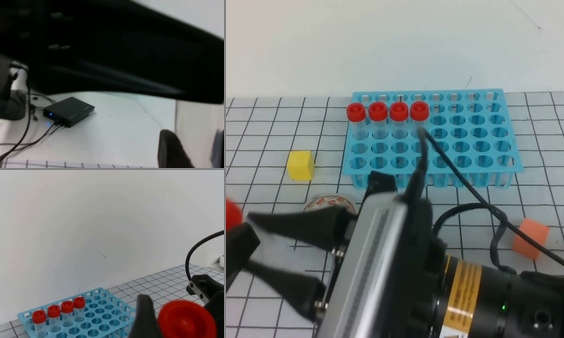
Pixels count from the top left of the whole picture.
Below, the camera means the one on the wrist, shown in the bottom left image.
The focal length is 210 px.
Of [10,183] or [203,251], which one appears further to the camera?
[203,251]

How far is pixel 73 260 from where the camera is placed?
0.71 metres

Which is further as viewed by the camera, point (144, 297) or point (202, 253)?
point (202, 253)

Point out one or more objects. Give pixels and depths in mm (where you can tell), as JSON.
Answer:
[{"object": "cap", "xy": [185, 320]}, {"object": "rack", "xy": [101, 317], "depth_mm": 572}]

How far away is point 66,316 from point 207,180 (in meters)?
0.92

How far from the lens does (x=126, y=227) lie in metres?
0.81

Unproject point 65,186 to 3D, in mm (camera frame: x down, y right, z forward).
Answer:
(-202, -136, 619)

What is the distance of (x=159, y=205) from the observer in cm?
88.4

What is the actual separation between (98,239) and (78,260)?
0.10 meters

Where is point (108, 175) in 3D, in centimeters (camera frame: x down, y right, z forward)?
(-26.2, -1.3, 69.6)

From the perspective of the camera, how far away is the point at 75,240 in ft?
2.26

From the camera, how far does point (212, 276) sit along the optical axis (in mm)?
1036

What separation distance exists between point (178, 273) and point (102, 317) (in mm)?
581

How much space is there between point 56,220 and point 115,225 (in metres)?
0.23

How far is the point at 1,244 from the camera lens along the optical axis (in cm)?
56.0

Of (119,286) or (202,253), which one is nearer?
(119,286)

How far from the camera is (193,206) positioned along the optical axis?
1.03 meters

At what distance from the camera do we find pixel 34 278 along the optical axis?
0.65 meters
